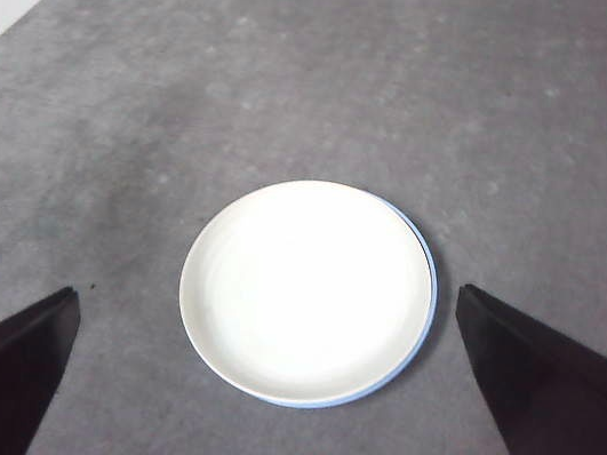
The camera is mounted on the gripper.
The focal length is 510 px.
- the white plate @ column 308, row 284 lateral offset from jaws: Right by 3.5cm
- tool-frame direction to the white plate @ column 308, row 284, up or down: Down
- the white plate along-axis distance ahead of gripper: 27.5cm
